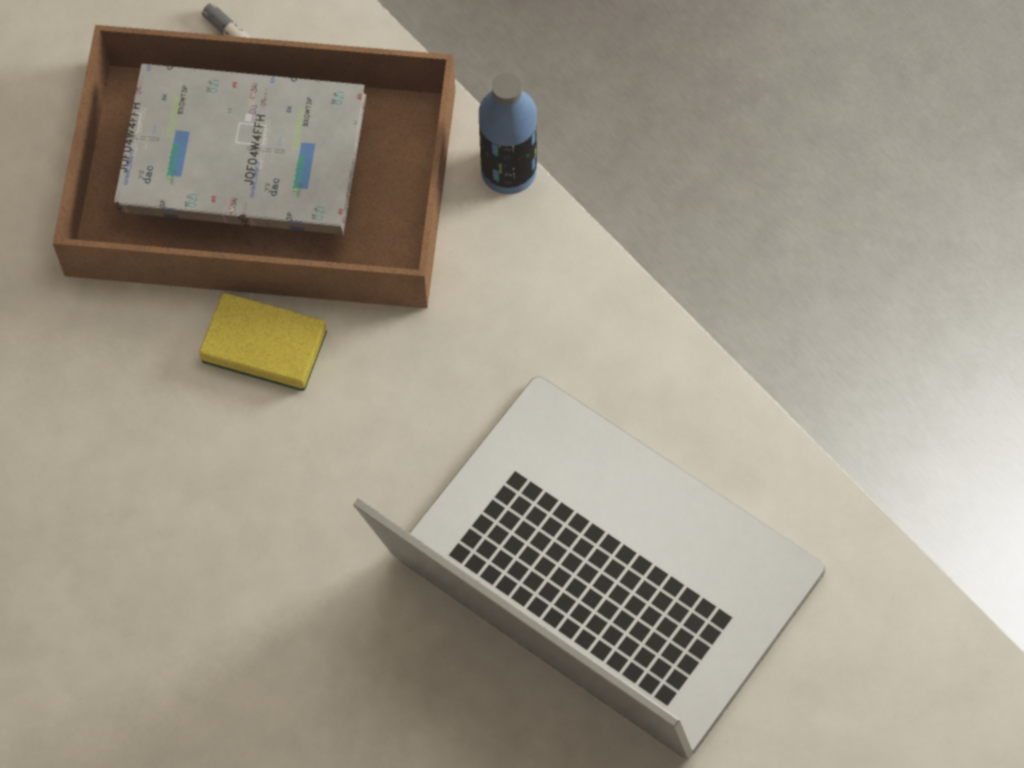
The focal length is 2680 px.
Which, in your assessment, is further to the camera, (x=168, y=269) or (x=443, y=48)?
(x=443, y=48)

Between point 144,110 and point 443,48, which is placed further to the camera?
point 443,48

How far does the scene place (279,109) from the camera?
109.28 inches

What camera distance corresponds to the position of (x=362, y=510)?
2432 mm

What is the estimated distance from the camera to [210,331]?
2.729 meters

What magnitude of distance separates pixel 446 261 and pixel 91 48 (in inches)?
17.16

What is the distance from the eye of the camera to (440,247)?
9.161 ft

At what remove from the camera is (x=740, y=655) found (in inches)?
102.12

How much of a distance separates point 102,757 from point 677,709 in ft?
1.818

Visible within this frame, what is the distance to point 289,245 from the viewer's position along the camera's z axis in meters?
2.792

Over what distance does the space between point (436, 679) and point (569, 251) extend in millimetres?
484

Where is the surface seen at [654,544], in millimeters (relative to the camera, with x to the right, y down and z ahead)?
(141, 158, 2642)

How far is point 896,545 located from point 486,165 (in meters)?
0.577

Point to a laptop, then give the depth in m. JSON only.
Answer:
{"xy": [609, 564], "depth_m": 2.633}

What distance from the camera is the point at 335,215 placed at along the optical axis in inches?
107.45

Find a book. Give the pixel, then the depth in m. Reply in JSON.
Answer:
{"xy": [241, 149], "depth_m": 2.761}

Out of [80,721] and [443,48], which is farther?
[443,48]

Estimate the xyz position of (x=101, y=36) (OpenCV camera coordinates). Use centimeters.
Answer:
(-43.3, -36.7, 282.7)

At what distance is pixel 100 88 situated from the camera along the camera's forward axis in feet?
9.334
